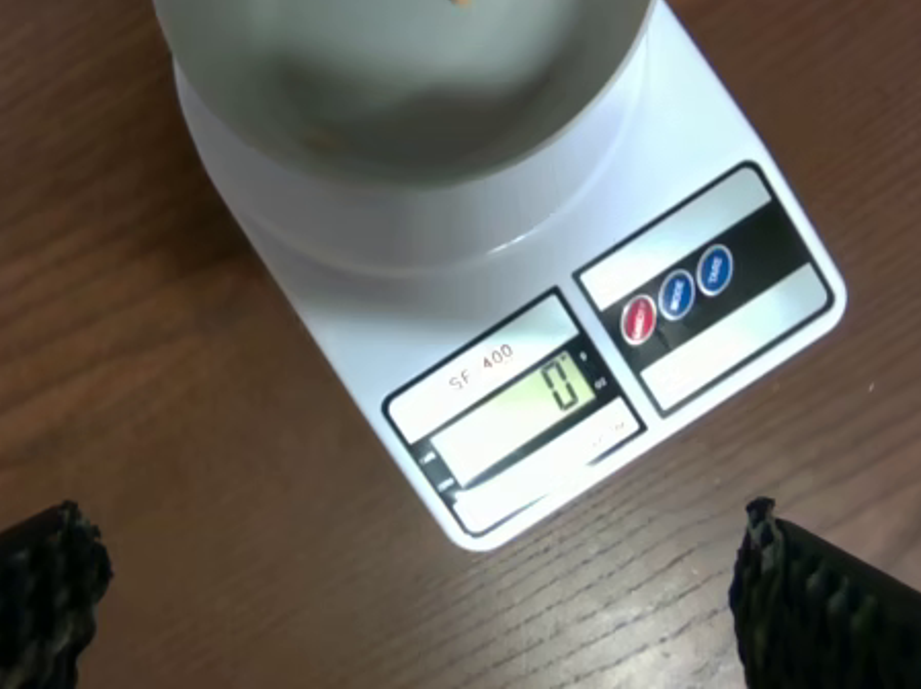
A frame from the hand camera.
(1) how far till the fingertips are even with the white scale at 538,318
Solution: 0.118 m.
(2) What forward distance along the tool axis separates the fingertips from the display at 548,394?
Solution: 0.109 m.
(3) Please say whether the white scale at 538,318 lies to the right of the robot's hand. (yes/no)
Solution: Yes.
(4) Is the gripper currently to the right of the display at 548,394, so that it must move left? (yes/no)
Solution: No.
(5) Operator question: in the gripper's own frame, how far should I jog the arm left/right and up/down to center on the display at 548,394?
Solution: Right: 0.040 m, then down: 0.042 m.
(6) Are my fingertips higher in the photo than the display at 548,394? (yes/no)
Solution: No.
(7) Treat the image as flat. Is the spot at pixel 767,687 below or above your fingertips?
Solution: Below.
